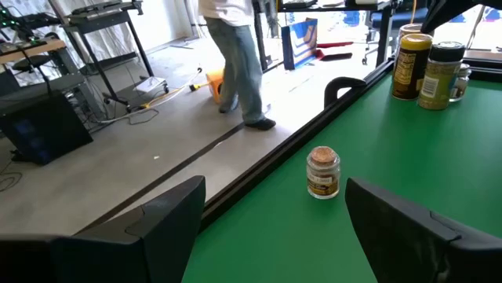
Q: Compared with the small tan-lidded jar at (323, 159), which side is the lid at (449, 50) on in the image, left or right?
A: Right.
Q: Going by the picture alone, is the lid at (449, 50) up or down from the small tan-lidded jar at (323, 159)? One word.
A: Up.
